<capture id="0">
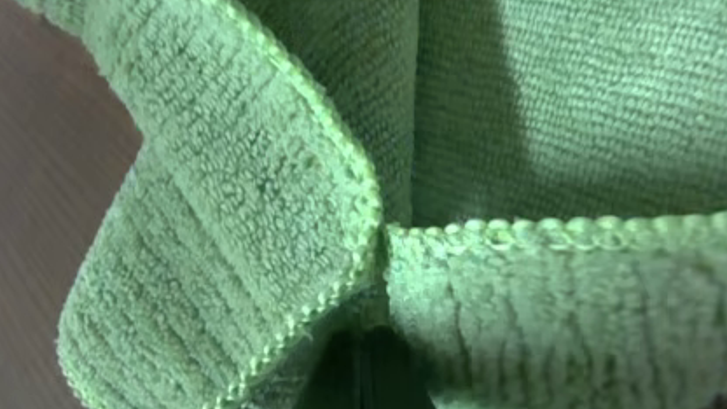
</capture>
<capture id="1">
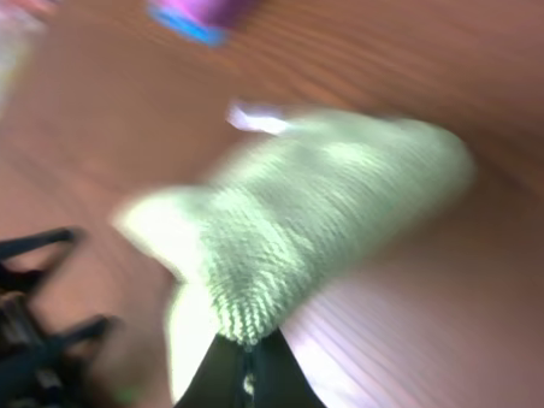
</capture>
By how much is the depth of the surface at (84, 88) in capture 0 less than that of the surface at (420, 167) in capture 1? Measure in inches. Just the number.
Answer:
3.9
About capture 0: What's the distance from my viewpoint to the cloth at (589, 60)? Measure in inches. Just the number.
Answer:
3.7
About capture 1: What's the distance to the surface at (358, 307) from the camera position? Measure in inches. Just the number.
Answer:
12.0
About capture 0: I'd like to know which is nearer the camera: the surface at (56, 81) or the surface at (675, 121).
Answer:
surface at (675, 121)
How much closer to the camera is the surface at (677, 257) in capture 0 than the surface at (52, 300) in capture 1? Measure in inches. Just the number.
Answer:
16.0
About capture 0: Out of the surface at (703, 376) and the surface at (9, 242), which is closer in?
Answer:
surface at (703, 376)
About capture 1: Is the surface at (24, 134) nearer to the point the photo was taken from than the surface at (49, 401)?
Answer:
Nope.
